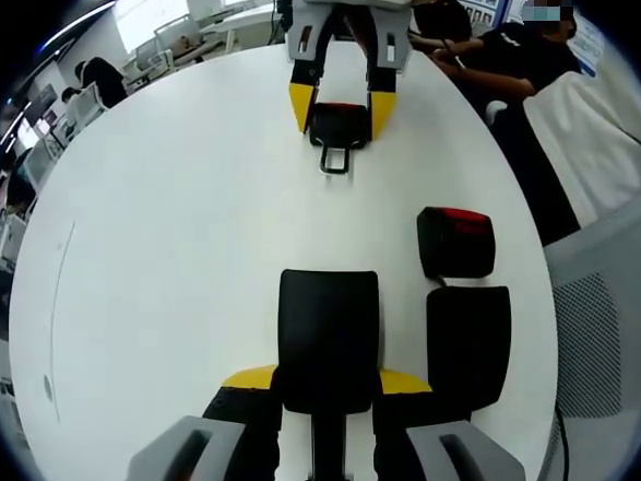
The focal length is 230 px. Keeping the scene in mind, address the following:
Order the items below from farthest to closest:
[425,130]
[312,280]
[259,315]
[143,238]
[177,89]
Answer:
[177,89] → [425,130] → [143,238] → [259,315] → [312,280]

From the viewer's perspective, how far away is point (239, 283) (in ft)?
0.45

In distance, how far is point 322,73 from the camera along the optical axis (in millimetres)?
162

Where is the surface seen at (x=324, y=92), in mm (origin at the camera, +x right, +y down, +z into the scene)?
(5, -175, 233)

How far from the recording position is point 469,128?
0.700ft

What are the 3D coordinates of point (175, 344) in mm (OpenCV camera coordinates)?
(-96, 66, 118)

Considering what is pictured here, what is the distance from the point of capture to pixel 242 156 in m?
0.19

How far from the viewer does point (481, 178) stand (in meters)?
0.18

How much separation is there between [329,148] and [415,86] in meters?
0.20

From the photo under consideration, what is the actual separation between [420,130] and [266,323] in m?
0.22

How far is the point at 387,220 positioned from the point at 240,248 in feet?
0.33

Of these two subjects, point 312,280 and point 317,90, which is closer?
point 312,280

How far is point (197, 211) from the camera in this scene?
0.532ft

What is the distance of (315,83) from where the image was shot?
163 mm

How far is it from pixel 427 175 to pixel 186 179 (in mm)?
210

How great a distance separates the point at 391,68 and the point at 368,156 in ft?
0.28

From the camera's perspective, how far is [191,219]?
160 millimetres

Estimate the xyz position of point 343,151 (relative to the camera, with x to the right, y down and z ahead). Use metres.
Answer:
(0.019, -0.075, 0.183)

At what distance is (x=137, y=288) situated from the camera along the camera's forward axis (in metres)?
0.14

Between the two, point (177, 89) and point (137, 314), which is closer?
point (137, 314)

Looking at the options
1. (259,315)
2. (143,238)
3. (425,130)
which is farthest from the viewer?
(425,130)

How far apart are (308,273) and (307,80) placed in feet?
0.53

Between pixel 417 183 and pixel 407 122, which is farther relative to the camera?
pixel 407 122
